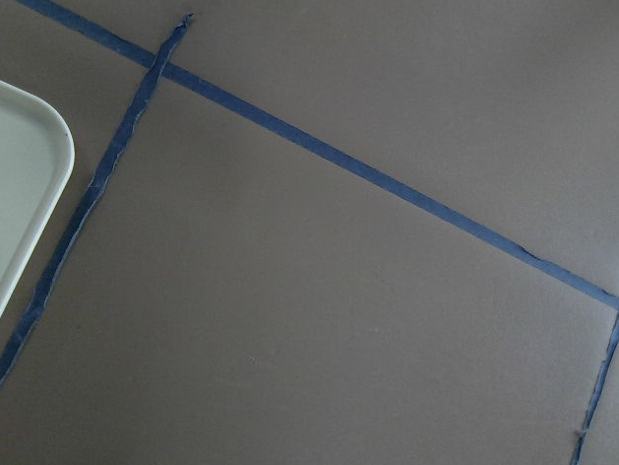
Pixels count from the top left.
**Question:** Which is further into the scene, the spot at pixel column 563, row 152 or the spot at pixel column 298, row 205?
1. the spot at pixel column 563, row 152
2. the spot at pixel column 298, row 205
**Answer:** 1

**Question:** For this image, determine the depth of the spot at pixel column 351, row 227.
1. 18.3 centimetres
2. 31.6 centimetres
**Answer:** 2

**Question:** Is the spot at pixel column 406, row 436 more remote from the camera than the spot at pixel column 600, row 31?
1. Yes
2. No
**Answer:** 2

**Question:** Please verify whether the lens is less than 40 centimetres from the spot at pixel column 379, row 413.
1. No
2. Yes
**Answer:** 2

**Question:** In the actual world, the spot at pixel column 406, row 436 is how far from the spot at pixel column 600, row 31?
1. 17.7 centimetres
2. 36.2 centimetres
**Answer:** 2

